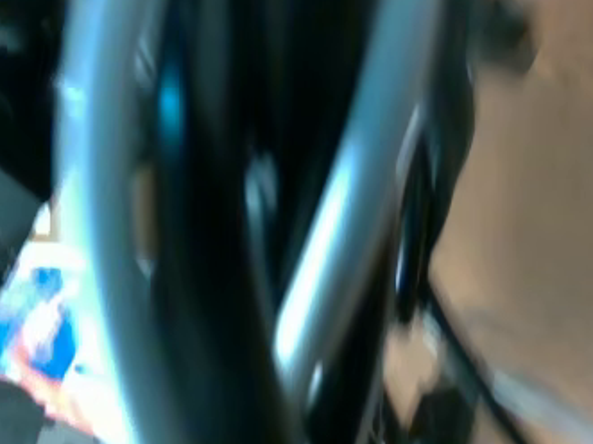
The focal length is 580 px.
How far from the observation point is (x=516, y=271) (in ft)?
1.474

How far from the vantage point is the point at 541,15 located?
456 millimetres

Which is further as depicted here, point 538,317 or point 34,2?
point 538,317

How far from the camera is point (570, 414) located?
1.210 feet

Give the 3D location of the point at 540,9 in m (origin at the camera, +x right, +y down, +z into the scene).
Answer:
(0.191, -0.166, 0.460)

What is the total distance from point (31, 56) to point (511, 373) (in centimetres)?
38.5

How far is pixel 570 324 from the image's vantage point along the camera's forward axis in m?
0.379

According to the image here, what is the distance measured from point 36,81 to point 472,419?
1.384 ft

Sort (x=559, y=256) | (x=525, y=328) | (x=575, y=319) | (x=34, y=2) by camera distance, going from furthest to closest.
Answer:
(x=525, y=328) → (x=559, y=256) → (x=575, y=319) → (x=34, y=2)

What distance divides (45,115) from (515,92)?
38.0 centimetres

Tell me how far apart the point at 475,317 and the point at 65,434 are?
0.349m

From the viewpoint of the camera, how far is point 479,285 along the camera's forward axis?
502 millimetres

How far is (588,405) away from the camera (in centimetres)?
35.4

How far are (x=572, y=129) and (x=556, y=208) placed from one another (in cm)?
5.5

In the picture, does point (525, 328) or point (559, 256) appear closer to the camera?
point (559, 256)

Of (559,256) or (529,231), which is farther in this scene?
(529,231)

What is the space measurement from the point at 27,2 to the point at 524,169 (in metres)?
0.369

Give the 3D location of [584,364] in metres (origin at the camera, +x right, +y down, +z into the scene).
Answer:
(0.180, 0.089, 0.362)

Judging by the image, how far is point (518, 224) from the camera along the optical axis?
0.455 meters

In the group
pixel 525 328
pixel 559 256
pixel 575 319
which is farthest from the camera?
pixel 525 328

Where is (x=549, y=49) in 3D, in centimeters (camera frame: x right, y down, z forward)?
(19.1, -13.0, 44.2)

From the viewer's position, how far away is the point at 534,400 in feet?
1.337

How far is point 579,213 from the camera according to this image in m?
0.385
